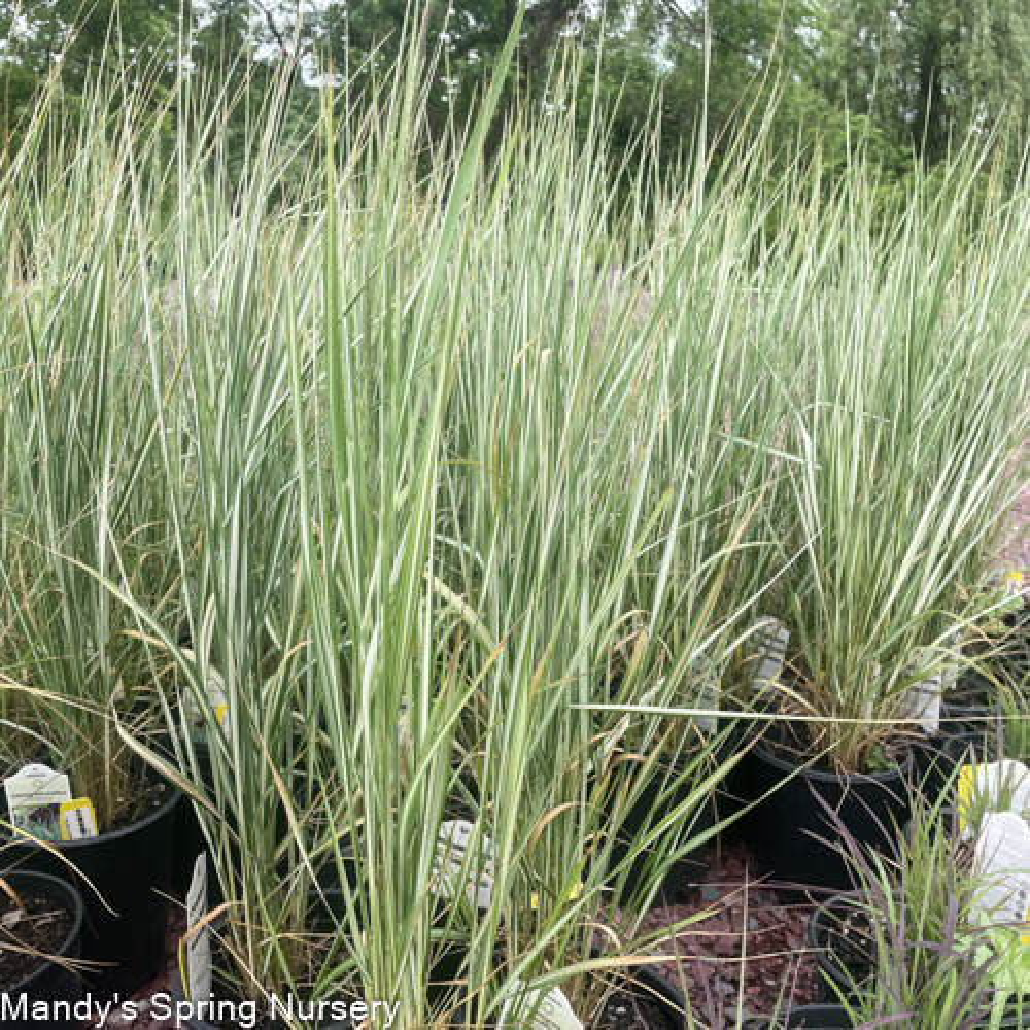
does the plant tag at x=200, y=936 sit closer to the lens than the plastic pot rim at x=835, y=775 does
yes
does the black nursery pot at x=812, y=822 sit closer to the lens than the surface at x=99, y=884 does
no
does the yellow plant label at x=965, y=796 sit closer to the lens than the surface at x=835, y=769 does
yes
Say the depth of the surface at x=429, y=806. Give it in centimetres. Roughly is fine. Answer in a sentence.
The surface at x=429, y=806 lies at roughly 138cm from the camera.
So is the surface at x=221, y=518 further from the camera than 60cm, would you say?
yes
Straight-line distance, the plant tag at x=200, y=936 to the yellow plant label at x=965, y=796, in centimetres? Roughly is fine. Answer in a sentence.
The distance from the plant tag at x=200, y=936 to the yellow plant label at x=965, y=796 is 92cm.
